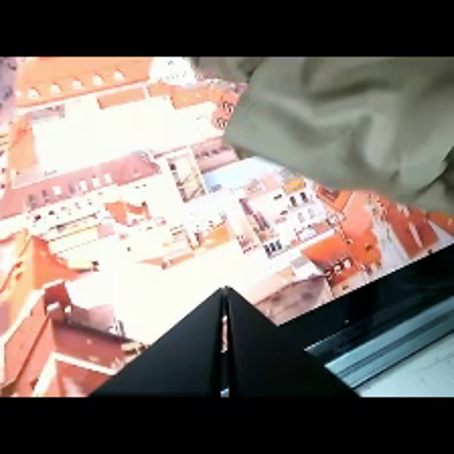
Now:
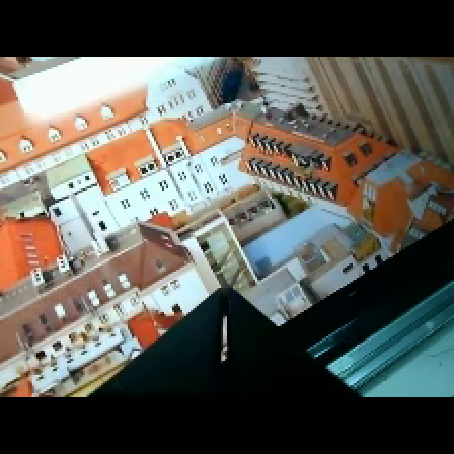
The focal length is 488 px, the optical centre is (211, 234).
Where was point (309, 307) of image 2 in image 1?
[302, 312]
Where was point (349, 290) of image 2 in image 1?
[339, 303]
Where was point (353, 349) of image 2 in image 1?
[340, 358]
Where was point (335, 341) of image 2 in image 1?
[324, 348]
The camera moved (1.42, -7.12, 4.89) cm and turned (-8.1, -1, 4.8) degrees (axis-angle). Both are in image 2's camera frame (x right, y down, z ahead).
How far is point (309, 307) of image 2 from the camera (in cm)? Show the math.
Match in image 1: (302, 312)
Lens distortion: small
Without the rotation = (302, 312) rotated by (8.1, 1, -4.8) degrees = (313, 234)
Disparity in y = 234 - 307 = -73 px
Pixels from centre = 234 - 234 = 0 px
Depth = (focal length × move down - pixels from centre × move ahead) / disparity = (488 × (-7.12) - 0 × 4.89) / (-73) = (-3474.56 - 0) / (-73) = -3474.56 / (-73) = 47.6 cm
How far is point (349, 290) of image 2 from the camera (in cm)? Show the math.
Match in image 1: (339, 303)
Lens distortion: small
Without the rotation = (339, 303) rotated by (8.1, 1, -4.8) degrees = (349, 223)
Disparity in y = 223 - 290 = -67 px
Pixels from centre = 223 - 234 = -11 px
Depth = (focal length × move down - pixels from centre × move ahead) / disparity = (488 × (-7.12) - (-11) × 4.89) / (-67) = (-3474.56 - (-53.79)) / (-67) = -3420.77 / (-67) = 51.1 cm
